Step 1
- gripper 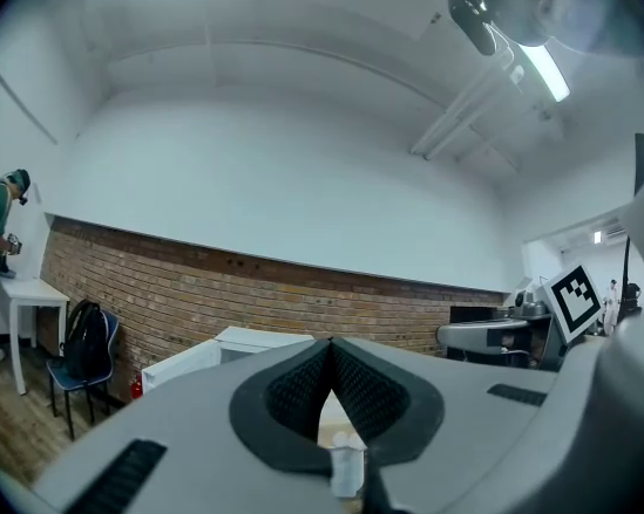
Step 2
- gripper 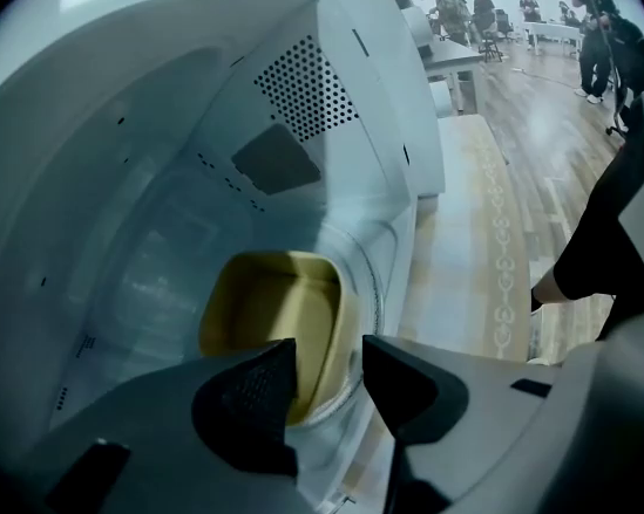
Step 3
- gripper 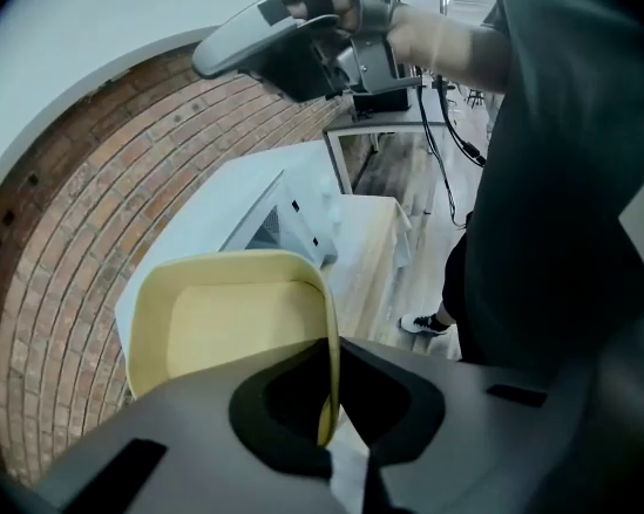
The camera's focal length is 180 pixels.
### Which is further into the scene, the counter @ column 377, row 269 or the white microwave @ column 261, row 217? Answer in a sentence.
Of the counter @ column 377, row 269 and the white microwave @ column 261, row 217, the more distant from the viewpoint is the counter.

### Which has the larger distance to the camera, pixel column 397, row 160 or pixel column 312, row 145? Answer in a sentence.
In this photo, of pixel column 397, row 160 and pixel column 312, row 145, the more distant one is pixel column 397, row 160.

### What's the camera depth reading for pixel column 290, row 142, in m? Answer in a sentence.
The z-distance from the camera to pixel column 290, row 142 is 0.88 m.

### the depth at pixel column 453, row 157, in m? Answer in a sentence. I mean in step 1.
Pixel column 453, row 157 lies at roughly 1.87 m from the camera.

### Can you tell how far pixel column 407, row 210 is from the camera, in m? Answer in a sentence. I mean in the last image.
Pixel column 407, row 210 is at a depth of 1.39 m.

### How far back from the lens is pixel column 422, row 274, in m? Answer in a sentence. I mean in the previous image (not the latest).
Pixel column 422, row 274 is at a depth of 0.17 m.

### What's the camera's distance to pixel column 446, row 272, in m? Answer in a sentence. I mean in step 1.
The z-distance from the camera to pixel column 446, row 272 is 1.41 m.

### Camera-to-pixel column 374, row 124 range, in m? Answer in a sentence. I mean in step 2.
Pixel column 374, row 124 appears at a camera distance of 0.11 m.

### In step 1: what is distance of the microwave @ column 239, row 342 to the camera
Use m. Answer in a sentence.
From the lens, the microwave @ column 239, row 342 is about 0.62 m away.

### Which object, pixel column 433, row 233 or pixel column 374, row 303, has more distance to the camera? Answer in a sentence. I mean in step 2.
Given pixel column 433, row 233 and pixel column 374, row 303, the farther one from the lens is pixel column 433, row 233.

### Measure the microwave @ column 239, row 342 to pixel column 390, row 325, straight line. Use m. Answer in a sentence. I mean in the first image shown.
The 3D distance between the microwave @ column 239, row 342 and pixel column 390, row 325 comes to 1.14 m.

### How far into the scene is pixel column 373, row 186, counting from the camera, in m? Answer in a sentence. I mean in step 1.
In camera coordinates, pixel column 373, row 186 has a depth of 1.37 m.

